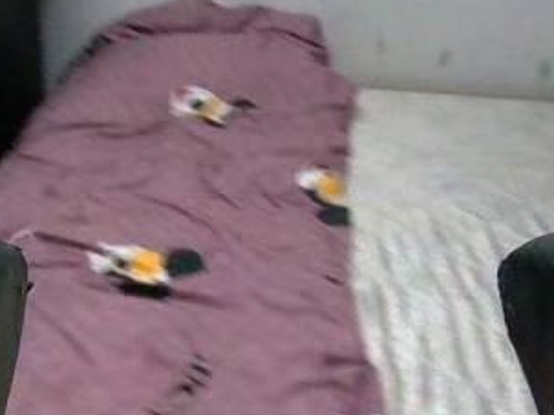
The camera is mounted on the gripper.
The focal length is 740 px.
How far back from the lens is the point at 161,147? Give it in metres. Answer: 1.025
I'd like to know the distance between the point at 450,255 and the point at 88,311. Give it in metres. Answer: 0.412
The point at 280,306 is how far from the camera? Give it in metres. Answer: 0.718
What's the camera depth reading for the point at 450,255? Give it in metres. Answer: 0.861
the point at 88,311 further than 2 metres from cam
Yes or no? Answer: No.
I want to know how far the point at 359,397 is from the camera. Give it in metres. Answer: 0.619
